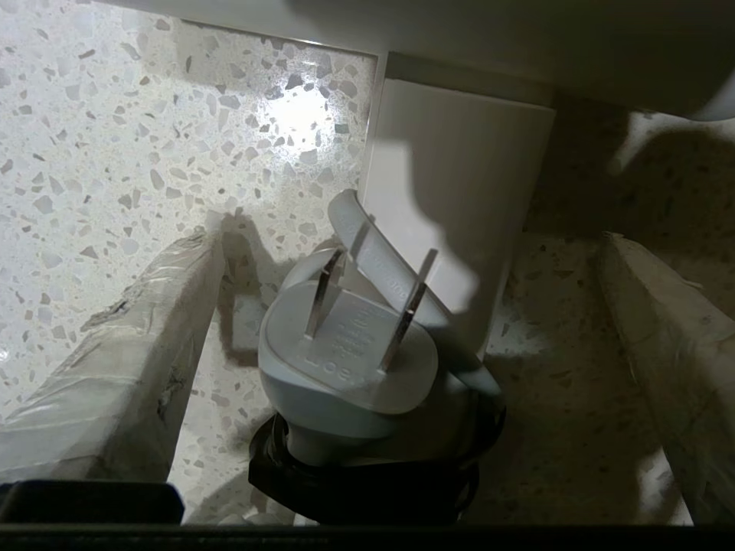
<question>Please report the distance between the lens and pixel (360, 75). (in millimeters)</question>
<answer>123</answer>
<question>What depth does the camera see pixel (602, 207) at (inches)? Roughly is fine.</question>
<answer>5</answer>
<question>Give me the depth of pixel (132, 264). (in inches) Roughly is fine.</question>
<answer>6</answer>
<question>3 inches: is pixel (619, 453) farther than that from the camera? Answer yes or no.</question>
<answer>yes</answer>
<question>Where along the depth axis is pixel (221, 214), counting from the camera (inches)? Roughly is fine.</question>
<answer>5</answer>
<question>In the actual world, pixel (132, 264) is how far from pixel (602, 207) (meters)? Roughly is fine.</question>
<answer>0.13</answer>
